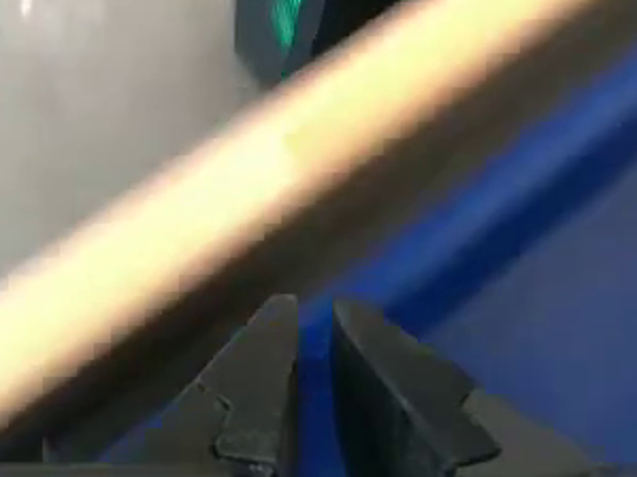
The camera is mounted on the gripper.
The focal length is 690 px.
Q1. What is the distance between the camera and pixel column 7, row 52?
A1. It's roughly 100.2 centimetres from the lens.

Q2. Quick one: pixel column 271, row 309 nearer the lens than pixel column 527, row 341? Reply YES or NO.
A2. YES.

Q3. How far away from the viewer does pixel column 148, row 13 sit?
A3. It's 104.0 centimetres away.

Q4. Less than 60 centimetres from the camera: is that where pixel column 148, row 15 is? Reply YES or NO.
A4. NO.

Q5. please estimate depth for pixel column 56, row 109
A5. The camera is 99.9 centimetres from pixel column 56, row 109.

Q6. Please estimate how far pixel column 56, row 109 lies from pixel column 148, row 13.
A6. Looks like 20.7 centimetres.

